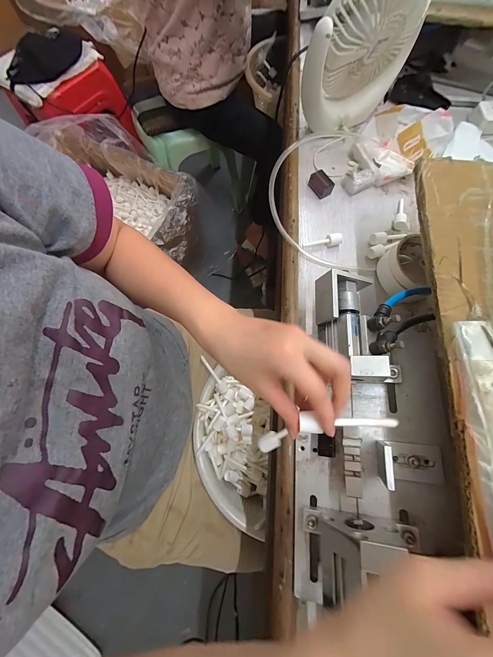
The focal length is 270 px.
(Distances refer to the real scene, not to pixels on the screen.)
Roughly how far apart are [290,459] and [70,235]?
0.325m

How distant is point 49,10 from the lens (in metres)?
1.008

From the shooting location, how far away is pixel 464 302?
0.250m

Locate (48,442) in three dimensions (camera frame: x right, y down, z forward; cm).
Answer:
(-13.5, 7.8, 19.1)

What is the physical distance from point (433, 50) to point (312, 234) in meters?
0.561

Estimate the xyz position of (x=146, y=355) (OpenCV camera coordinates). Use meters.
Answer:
(-0.100, 0.026, 0.275)

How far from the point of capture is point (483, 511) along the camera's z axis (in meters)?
0.192

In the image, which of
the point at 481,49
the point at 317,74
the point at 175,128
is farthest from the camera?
the point at 175,128

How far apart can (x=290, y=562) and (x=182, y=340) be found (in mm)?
343

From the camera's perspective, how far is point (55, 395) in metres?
0.198

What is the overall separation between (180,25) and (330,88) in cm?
47.7

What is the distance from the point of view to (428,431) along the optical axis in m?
0.285

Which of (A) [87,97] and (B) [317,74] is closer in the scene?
(B) [317,74]

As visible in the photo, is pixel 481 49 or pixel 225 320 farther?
pixel 481 49

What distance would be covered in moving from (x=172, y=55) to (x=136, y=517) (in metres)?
1.009

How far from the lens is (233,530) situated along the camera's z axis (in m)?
0.471

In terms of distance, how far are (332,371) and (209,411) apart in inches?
13.58

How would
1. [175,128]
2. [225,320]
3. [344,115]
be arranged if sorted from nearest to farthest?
1. [225,320]
2. [344,115]
3. [175,128]

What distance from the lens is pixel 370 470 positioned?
297 millimetres

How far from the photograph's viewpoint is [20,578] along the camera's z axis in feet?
0.539

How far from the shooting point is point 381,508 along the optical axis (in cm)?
28.3

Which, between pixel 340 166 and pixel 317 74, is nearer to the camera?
pixel 317 74

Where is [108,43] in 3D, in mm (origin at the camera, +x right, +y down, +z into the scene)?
(-526, -1094, 991)
